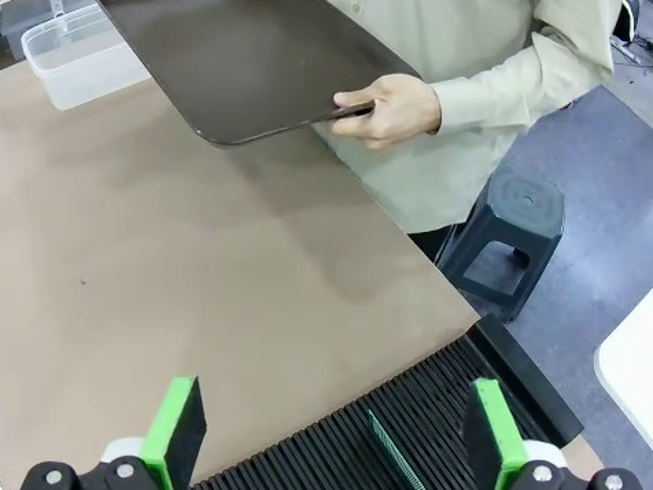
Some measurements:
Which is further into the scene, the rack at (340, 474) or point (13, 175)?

point (13, 175)

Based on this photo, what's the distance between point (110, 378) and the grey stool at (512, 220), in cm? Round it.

119 cm

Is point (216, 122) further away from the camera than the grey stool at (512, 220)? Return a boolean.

false

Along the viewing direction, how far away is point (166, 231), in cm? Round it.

63 cm

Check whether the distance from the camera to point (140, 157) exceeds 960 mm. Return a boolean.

false

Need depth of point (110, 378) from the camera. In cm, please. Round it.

50 cm

